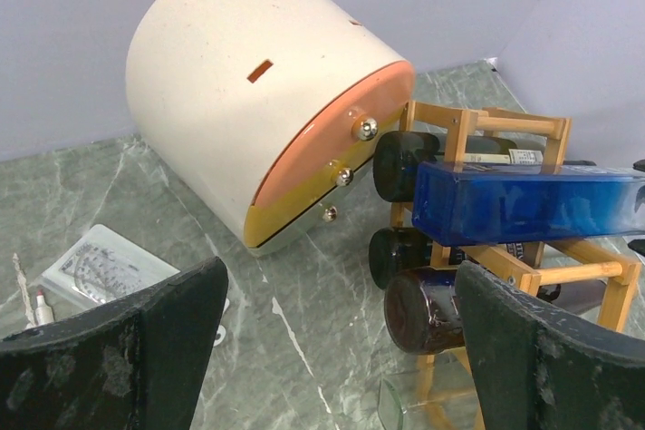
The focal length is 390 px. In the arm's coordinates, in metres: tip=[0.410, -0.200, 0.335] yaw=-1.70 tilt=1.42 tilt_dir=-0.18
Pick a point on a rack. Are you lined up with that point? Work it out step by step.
Rack: pixel (609, 265)
Going straight down, the gripper lands at: (263, 381)
Error right in the image ~ 0.251 m
Error up in the image ~ 0.070 m
Image right, in the arm's axes = (cos(yaw), sin(yaw)) = (cos(-1.70), sin(-1.70)) = (-0.129, -0.992)
Image up, in the arm's axes = (-sin(yaw), cos(yaw)) = (0.992, -0.129)
Move = error right * image right + error up * image up = 0.251 * (-0.129, -0.992) + 0.070 * (0.992, -0.129) = (0.037, -0.258) m
Goal = tip + move = (0.410, -0.200) + (0.037, -0.258) = (0.447, -0.458) m
Length of the move = sqrt(0.037**2 + (-0.258)**2) = 0.261 m
Lined up (within 0.02 m)? 0.261 >= 0.02, so no
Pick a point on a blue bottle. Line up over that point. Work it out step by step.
Blue bottle: pixel (483, 204)
Going straight down, the gripper lands at: (263, 381)
Error right in the image ~ 0.133 m
Error up in the image ~ 0.103 m
Image right, in the arm's axes = (cos(yaw), sin(yaw)) = (cos(-1.70), sin(-1.70)) = (-0.129, -0.992)
Image up, in the arm's axes = (-sin(yaw), cos(yaw)) = (0.992, -0.129)
Move = error right * image right + error up * image up = 0.133 * (-0.129, -0.992) + 0.103 * (0.992, -0.129) = (0.085, -0.145) m
Goal = tip + move = (0.410, -0.200) + (0.085, -0.145) = (0.495, -0.345) m
Length of the move = sqrt(0.085**2 + (-0.145)**2) = 0.168 m
Lined up before the move (within 0.02 m)? 0.168 >= 0.02, so no
